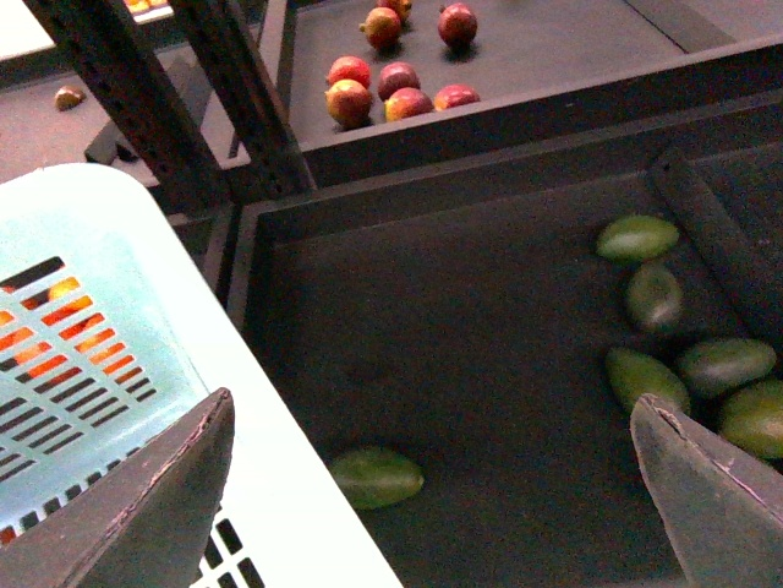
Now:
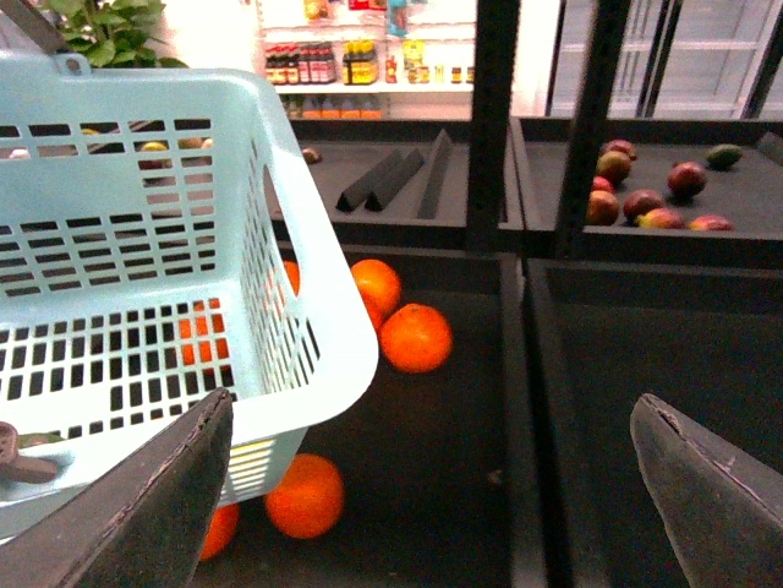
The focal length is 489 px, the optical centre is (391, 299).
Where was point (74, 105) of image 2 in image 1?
out of view
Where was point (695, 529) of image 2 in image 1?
on the gripper
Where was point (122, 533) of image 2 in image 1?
on the gripper
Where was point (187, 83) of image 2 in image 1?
out of view
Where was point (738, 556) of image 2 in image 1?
on the gripper
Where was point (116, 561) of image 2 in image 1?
on the gripper
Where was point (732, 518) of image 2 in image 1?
on the gripper
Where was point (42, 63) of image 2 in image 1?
out of view
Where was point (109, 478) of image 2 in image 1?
on the gripper
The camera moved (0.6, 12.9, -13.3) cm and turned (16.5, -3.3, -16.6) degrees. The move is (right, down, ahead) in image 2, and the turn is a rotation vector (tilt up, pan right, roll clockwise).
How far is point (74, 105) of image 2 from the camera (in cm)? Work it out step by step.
Match in image 1: out of view, so can't triangulate
Depth by eye ≈ 32.0 cm
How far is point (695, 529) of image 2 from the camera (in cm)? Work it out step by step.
Match in image 1: it moves with the camera, so can't triangulate
Depth by eye ≈ 8.2 cm
